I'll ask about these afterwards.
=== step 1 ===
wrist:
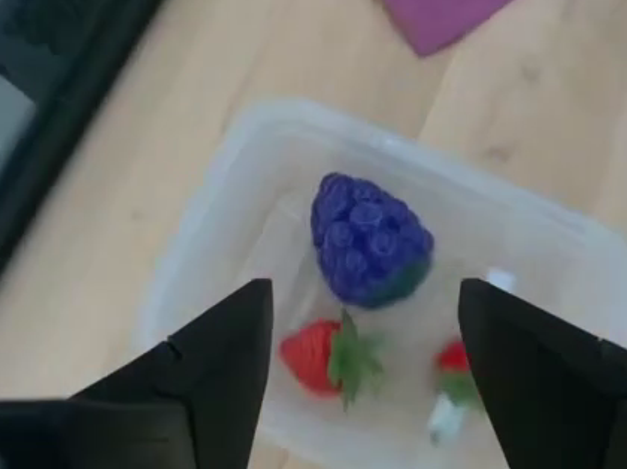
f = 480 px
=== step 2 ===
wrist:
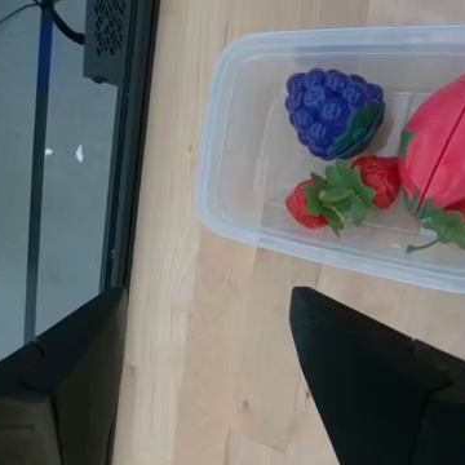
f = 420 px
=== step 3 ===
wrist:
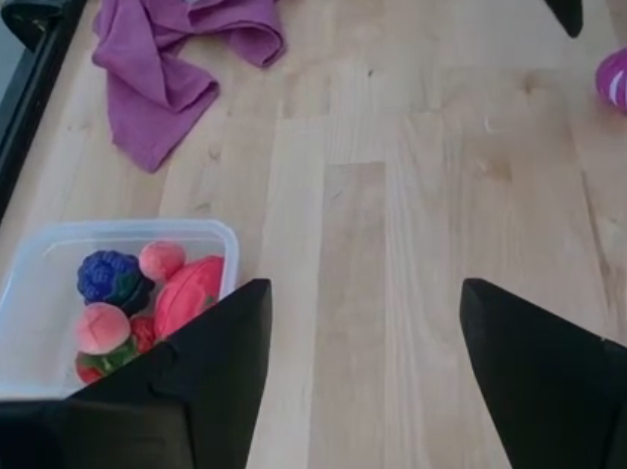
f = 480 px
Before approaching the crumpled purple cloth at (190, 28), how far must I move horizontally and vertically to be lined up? 15cm to the left, 7cm up
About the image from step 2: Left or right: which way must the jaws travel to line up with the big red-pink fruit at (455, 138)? right
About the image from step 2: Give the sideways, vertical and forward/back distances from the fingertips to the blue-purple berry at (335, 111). 8cm to the right, 4cm up, 14cm forward
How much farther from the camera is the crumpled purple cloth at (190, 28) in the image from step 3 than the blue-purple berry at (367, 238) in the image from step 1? 28cm
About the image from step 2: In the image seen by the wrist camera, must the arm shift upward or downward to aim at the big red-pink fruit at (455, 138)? up
